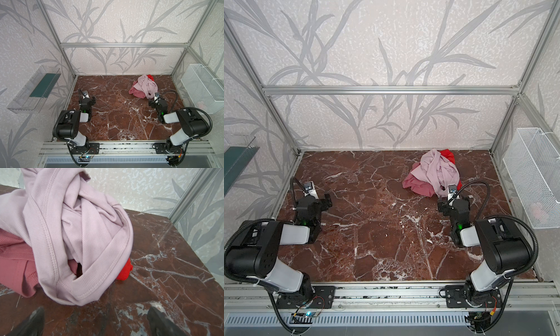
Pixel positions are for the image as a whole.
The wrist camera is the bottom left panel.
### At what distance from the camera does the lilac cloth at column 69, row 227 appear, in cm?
Roughly 12.8 cm.

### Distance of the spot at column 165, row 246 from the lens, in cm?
Looks like 33.0 cm.

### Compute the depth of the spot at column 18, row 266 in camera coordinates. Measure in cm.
About 12.9 cm.

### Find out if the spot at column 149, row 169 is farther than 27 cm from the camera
yes

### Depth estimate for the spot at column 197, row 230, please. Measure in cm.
Depth: 42.1 cm.

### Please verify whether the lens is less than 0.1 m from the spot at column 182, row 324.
no

